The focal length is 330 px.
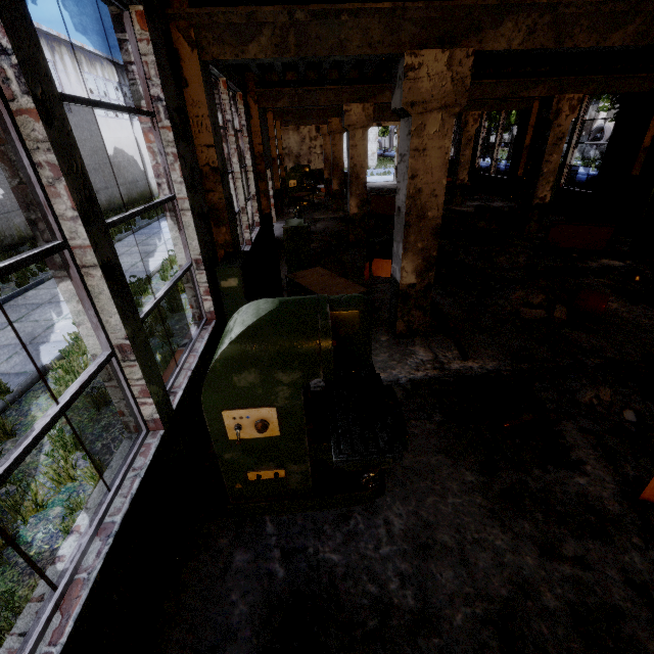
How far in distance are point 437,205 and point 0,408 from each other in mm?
6807

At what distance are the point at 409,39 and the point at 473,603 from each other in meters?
5.58

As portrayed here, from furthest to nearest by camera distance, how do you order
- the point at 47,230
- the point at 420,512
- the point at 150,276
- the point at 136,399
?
the point at 150,276
the point at 420,512
the point at 136,399
the point at 47,230

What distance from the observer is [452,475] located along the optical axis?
3.39 meters

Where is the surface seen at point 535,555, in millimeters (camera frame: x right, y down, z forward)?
(1740, 1902, 2723)

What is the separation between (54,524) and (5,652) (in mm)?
2052

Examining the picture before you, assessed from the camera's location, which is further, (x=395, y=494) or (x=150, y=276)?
(x=150, y=276)

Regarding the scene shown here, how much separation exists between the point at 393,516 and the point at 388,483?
0.33m

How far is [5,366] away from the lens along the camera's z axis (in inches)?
223

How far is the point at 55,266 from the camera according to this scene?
2023 millimetres

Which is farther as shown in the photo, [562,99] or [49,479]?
[562,99]

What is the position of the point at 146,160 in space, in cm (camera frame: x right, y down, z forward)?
(-1328, -1223, 2408)

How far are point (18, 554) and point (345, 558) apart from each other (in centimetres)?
299

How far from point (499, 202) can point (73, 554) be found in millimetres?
19415

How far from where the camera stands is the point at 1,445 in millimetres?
3969

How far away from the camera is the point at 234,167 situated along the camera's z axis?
271 inches

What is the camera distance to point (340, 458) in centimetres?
233

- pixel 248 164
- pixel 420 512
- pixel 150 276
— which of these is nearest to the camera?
pixel 420 512

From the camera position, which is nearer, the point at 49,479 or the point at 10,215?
the point at 49,479

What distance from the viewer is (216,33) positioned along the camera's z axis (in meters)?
3.62

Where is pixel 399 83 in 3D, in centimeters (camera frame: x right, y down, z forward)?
(90, -303, 407)

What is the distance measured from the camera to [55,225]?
1.87m

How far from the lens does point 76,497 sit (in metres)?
3.46
